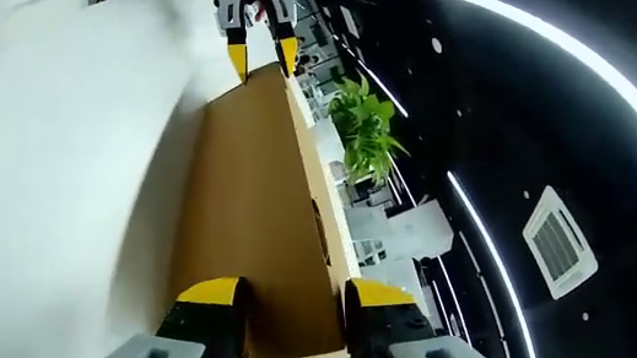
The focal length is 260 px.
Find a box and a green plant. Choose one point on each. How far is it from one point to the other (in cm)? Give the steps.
Box: pixel (259, 221), depth ≈ 14.5 cm
Green plant: pixel (360, 115), depth ≈ 77.3 cm
Difference in the image plane ≈ 30.1 cm
Depth difference = 77.3 - 14.5 = 62.8 cm
Distance = √(difference in the image plane² + depth difference²) = √(30.1² + 62.8²) = 69.6 cm
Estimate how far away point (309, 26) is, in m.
5.344
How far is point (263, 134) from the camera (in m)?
0.202
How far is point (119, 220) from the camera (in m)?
0.132
